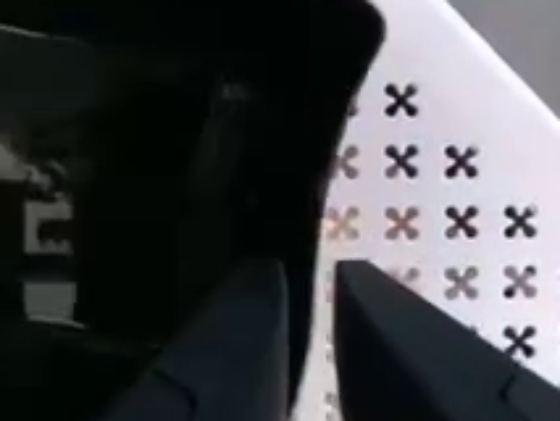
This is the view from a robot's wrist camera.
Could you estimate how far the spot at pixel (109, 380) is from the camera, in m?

0.147 m

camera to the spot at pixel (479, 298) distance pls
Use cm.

16.1 cm

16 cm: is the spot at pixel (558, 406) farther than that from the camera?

no

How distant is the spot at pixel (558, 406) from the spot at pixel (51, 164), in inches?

4.0 in

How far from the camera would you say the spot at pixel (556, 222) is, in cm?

16.2 cm

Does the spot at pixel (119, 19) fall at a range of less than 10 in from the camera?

yes

